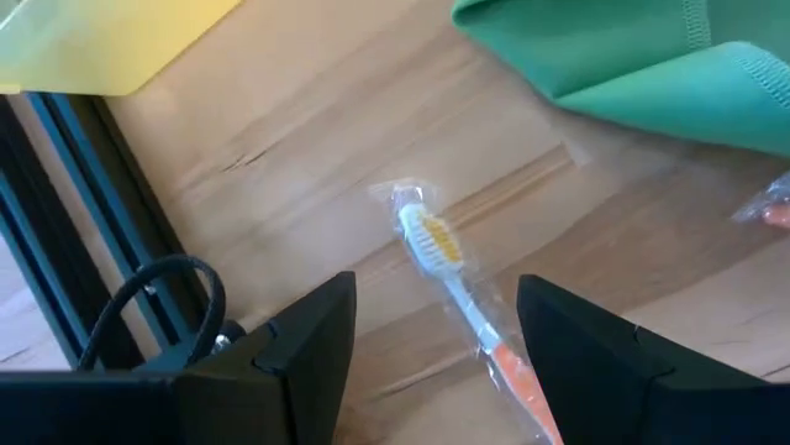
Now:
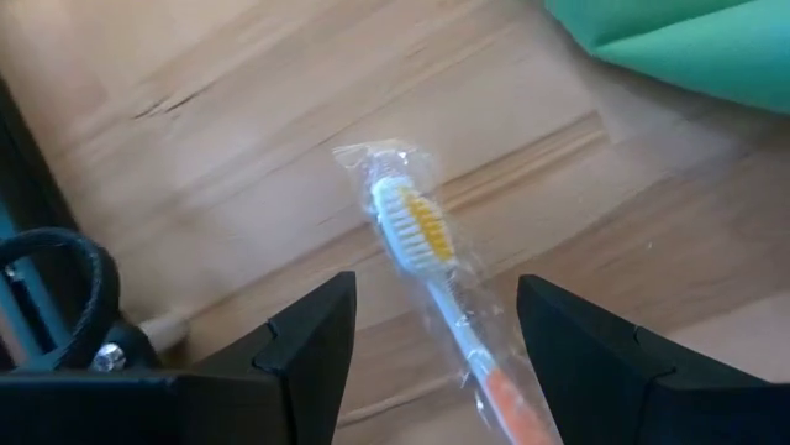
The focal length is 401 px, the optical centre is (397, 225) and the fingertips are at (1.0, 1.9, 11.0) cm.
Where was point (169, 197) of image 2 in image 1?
[251, 227]
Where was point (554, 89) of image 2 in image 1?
[530, 130]
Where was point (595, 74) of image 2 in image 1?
[561, 117]
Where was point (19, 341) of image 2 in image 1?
[155, 337]
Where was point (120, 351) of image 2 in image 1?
[226, 340]
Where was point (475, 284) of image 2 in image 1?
[480, 279]
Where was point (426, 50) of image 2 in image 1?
[432, 108]
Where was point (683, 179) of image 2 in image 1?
[633, 191]
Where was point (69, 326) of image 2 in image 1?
[191, 324]
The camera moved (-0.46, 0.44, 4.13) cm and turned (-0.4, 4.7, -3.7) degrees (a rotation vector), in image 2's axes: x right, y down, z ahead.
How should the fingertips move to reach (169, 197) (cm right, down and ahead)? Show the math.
In image 1: (251, 227)
Lens distortion: small
Without the rotation = (251, 227) rotated by (0.4, -4.7, 3.7) degrees = (213, 213)
Disparity in x = 213 - 169 = 44 px
Pixels from centre = 213 - 397 = -184 px
Depth = (focal length × move right - pixels from centre × move ahead) / disparity = (401 × (-0.46) - (-184) × 4.13) / 44 = (-184.46 - (-759.92)) / 44 = 575.46 / 44 = 13.1 cm
Right of the camera = (x - centre x) × depth / focal length = (169 - 397) × 13.1 / 401 = -7.4 cm
Down from the camera = (y - centre y) × depth / focal length = (197 - 225) × 13.1 / 401 = -0.9 cm
Offset = (right, down, depth) - fingertips = (-7.4, -0.9, 13.1) - (1.0, 1.9, 11.0) = (-8.4, -2.8, 2.1) cm
If I closed now, would that point be between the fingertips? no
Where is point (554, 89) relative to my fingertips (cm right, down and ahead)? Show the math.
In image 1: (530, 130)
Lens distortion: small
Without the rotation = (530, 130) rotated by (0.4, -4.7, 3.7) degrees = (500, 137)
Disparity in x = 500 - 554 = -54 px
Pixels from centre = 500 - 397 = 103 px
Depth = (focal length × move right - pixels from centre × move ahead) / disparity = (401 × (-0.46) - 103 × 4.13) / (-54) = (-184.46 - 425.39) / (-54) = -609.85 / (-54) = 11.3 cm
Right of the camera = (x - centre x) × depth / focal length = (554 - 397) × 11.3 / 401 = 4.4 cm
Down from the camera = (y - centre y) × depth / focal length = (89 - 225) × 11.3 / 401 = -3.8 cm
Offset = (right, down, depth) - fingertips = (4.4, -3.8, 11.3) - (1.0, 1.9, 11.0) = (3.4, -5.7, 0.3) cm
If I closed now, would that point be between the fingertips? no
